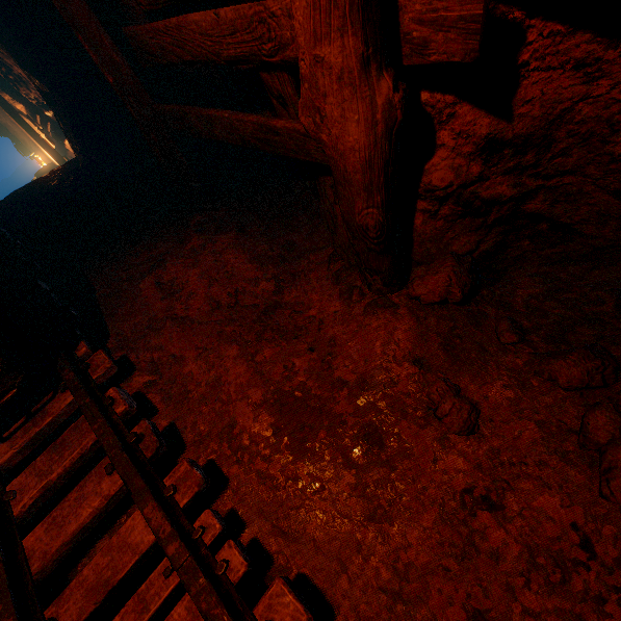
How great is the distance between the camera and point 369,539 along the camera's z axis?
1.53 meters

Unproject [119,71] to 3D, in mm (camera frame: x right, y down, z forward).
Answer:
(-1572, -1961, 2793)

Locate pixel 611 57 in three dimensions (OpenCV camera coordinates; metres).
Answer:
(1.11, -0.93, 1.25)

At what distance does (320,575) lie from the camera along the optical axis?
1.49 m

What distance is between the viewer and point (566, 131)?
1507 mm

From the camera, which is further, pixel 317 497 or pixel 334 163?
pixel 317 497

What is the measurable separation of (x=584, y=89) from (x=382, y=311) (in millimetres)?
1324

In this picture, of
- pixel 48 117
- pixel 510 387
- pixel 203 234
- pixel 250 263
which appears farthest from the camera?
pixel 48 117

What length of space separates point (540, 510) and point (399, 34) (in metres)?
1.96

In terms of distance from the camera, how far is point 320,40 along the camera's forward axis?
116cm

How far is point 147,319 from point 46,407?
96 cm

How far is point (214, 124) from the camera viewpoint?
8.32ft

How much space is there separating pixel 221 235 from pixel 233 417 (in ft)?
5.87

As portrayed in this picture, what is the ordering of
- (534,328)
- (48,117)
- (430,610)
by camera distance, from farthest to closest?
(48,117) > (534,328) > (430,610)

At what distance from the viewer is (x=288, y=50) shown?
162cm

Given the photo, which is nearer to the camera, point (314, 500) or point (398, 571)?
point (398, 571)

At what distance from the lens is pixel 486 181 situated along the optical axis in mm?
1709

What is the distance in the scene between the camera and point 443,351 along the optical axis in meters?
1.88

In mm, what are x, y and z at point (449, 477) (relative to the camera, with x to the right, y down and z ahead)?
(670, 806, 1576)

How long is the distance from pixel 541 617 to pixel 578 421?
80 cm

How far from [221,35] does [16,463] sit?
2906 mm

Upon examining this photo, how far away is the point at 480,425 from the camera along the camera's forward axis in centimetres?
164
